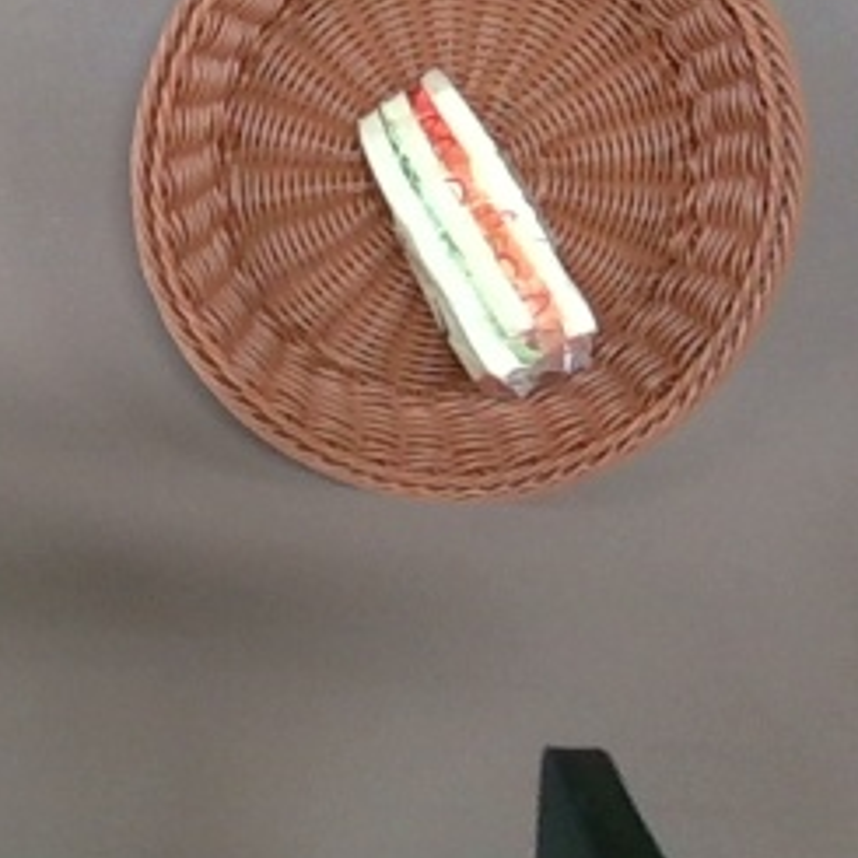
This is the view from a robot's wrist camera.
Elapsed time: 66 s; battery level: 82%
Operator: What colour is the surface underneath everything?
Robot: The surface is grey.
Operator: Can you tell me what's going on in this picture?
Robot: A wrapped sandwich with visible layers of filling lies in a round woven basket. The basket rests on a plain, smooth surface, and its top edge is cut off by the frame. A dark, tapered gripper part pokes in from the bottom of the view.
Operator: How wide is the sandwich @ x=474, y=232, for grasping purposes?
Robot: Around 2.0 in, I'd say.
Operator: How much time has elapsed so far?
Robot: The elapsed time is 66 seconds.
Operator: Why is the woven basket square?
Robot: The woven basket is actually round, not square.
